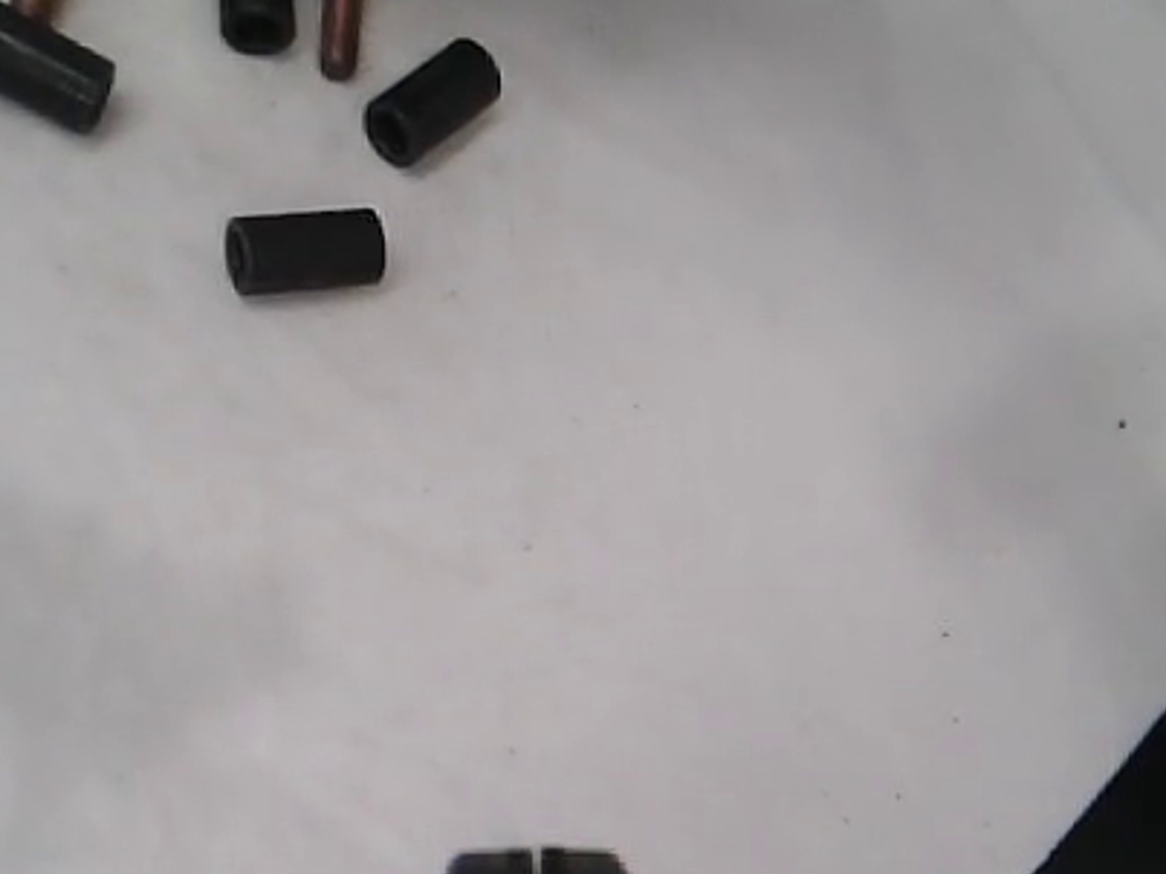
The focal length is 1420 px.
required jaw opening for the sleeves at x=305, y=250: 0.7 inches
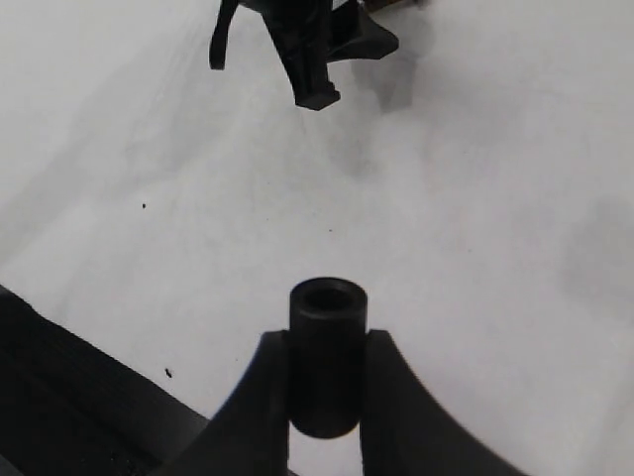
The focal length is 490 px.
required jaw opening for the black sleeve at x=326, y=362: 0.6 inches
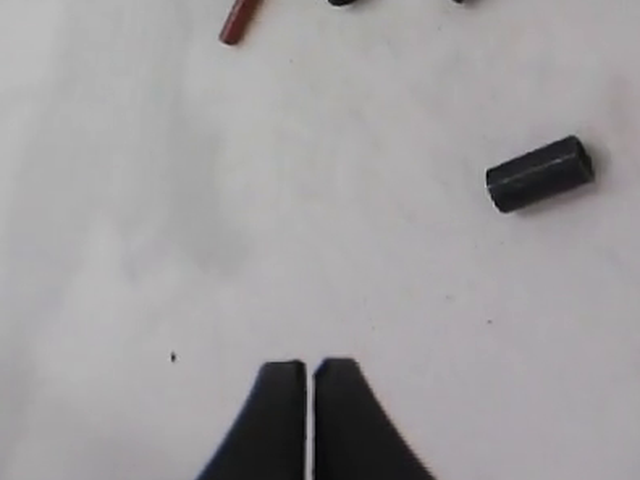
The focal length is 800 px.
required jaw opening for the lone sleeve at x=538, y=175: 0.7 inches
